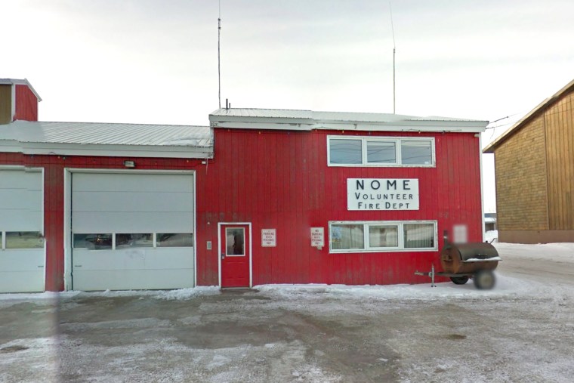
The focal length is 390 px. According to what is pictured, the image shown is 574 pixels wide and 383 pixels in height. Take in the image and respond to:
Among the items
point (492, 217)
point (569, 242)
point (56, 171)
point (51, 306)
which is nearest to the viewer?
point (51, 306)

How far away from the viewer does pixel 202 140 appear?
13047mm

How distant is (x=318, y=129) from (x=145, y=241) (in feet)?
20.9

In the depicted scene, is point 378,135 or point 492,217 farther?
point 492,217

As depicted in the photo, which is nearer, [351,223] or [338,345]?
[338,345]

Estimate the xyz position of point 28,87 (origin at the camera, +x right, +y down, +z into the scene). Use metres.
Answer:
(-10.38, -4.18, 15.64)

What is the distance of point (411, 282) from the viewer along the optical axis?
12609 mm

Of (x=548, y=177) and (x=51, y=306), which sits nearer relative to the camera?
(x=51, y=306)

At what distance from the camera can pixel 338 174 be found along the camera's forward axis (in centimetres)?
1244

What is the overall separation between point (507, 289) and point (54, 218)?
13369 millimetres

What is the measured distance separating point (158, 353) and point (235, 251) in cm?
600

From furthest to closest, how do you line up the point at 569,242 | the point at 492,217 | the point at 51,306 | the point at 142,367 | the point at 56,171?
1. the point at 492,217
2. the point at 569,242
3. the point at 56,171
4. the point at 51,306
5. the point at 142,367

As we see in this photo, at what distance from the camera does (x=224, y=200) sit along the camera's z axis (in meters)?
12.0

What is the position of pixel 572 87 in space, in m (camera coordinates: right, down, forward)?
(16.80, -6.14, 22.95)

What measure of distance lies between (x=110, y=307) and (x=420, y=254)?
9.24 m

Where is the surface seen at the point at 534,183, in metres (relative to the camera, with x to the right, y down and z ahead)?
(16.40, -0.55, 25.83)

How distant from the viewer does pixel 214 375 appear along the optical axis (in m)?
5.21

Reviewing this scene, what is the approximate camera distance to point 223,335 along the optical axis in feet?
23.1

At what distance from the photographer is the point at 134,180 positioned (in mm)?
11969

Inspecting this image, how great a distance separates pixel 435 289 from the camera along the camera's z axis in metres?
11.4

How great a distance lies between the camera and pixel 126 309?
9.27 m

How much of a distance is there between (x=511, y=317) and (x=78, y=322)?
9067mm

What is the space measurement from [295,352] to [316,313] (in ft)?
8.89
